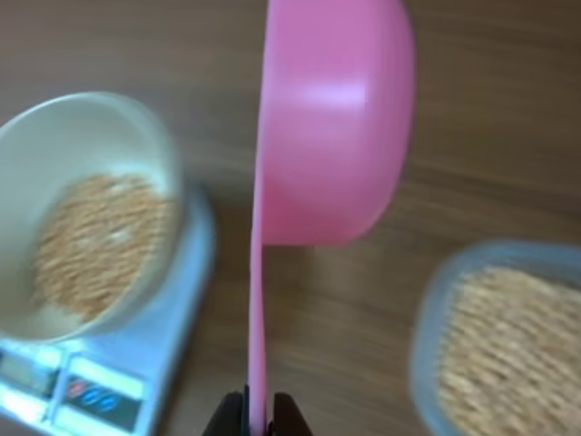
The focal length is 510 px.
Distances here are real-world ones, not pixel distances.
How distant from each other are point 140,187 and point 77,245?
0.204 ft

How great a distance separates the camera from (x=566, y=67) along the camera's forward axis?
37.6 cm

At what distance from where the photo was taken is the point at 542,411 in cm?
25.7

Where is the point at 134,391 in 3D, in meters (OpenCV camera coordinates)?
(-0.109, 0.121, 0.342)

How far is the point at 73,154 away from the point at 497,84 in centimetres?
31.9

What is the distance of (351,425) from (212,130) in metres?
0.255

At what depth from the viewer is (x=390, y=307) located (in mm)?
345

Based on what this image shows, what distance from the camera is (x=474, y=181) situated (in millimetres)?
362

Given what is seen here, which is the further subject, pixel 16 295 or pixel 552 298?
pixel 16 295

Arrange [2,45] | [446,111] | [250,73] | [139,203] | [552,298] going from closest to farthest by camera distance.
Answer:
[552,298] → [139,203] → [446,111] → [250,73] → [2,45]

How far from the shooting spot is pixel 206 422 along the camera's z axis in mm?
344

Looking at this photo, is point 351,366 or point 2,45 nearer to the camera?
point 351,366

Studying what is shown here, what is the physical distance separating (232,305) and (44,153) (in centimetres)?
17.9

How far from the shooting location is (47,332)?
1.049ft

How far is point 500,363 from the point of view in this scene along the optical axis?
0.859 feet

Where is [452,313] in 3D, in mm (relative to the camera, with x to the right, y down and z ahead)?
(84, 50, 268)

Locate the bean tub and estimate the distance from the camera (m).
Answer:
(426, 341), 0.264 m

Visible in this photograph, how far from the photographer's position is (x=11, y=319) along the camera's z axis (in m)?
0.320
